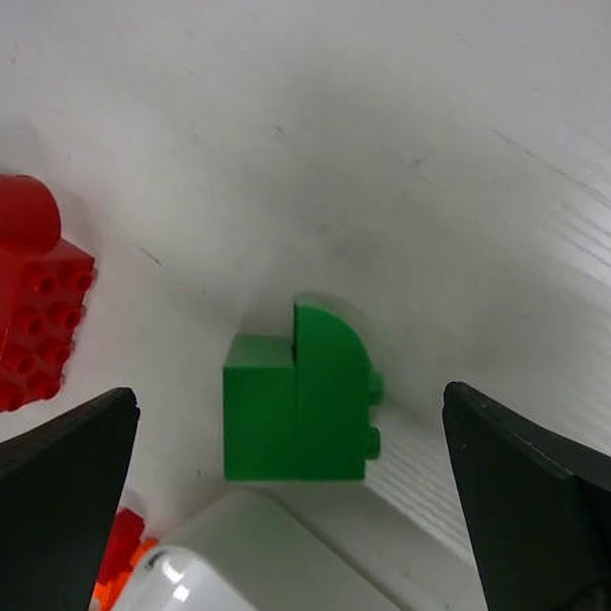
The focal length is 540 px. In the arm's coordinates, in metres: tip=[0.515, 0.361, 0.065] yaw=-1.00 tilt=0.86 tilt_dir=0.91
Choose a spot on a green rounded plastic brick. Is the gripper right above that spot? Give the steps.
Green rounded plastic brick: at (298, 412)
Going straight down, the gripper lands at: (288, 396)
Offset right in the image ≈ 0.006 m
Offset up in the image ≈ -0.002 m
Image right, in the arm's axes = (cos(yaw), sin(yaw)) = (cos(-1.00), sin(-1.00)) = (0.540, -0.841)
Image up, in the arm's axes = (-sin(yaw), cos(yaw)) = (0.841, 0.540)
Move = offset right × image right + offset up × image up = 0.006 × (0.540, -0.841) + (-0.002) × (0.841, 0.540) = (0.002, -0.006) m
Goal = tip + move = (0.515, 0.361) + (0.002, -0.006) = (0.517, 0.355) m
Length of the move = √(0.002² + (-0.006)²) = 0.006 m
Lined up (within 0.02 m)? 0.006 < 0.02, so yes
